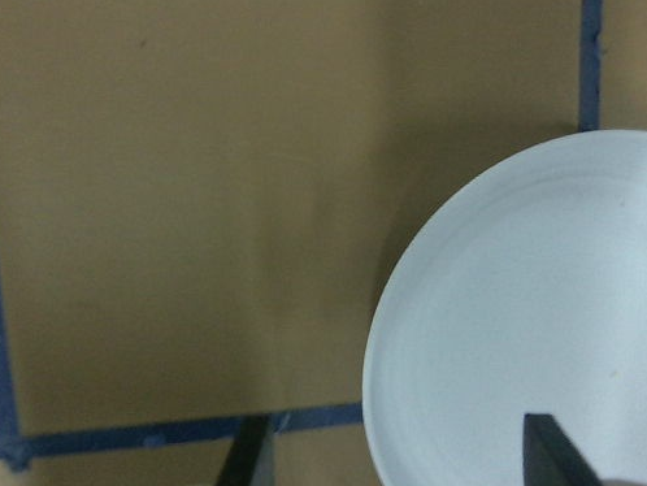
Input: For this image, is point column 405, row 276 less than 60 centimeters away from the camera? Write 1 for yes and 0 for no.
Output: 1
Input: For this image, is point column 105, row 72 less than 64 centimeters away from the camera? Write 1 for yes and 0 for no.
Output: 1
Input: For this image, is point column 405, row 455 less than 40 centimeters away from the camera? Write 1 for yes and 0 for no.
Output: 1
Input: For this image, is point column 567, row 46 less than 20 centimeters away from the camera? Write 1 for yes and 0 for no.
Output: 0
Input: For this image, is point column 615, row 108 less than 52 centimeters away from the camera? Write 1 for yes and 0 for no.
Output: 1
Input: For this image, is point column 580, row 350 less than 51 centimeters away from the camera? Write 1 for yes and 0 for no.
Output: 1
